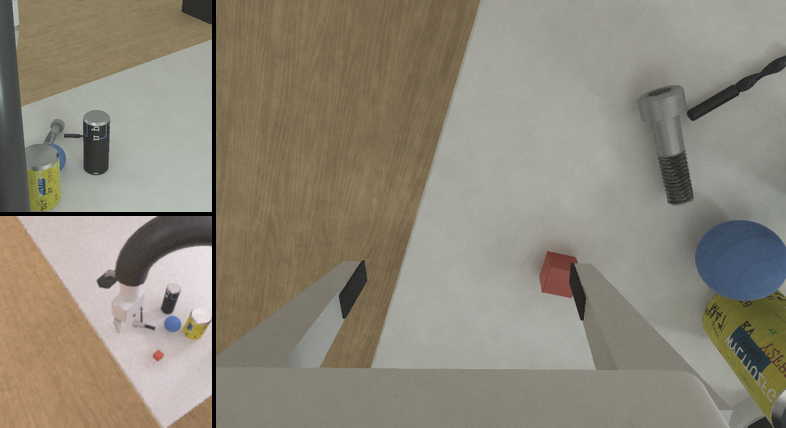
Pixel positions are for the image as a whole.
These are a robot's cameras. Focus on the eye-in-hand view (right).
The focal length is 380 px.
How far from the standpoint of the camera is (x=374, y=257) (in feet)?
4.62

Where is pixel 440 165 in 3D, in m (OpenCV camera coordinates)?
(-0.048, -0.039, 0.309)

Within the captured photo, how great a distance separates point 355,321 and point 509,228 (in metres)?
1.39

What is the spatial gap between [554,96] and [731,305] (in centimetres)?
23.5

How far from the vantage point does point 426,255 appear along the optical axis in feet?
1.12

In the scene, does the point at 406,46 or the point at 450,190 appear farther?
the point at 406,46

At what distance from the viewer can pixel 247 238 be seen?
4.527 feet

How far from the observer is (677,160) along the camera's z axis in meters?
0.28

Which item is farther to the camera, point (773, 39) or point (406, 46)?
point (406, 46)

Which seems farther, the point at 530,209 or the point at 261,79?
the point at 261,79

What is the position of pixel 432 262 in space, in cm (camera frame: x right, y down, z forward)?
(-6.2, 4.3, 34.4)

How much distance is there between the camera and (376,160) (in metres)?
1.26

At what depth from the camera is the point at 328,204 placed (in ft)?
4.35

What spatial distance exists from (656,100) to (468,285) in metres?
0.22

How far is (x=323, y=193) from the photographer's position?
51.63 inches

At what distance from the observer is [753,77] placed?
0.28 metres

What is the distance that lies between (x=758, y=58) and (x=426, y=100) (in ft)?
3.38

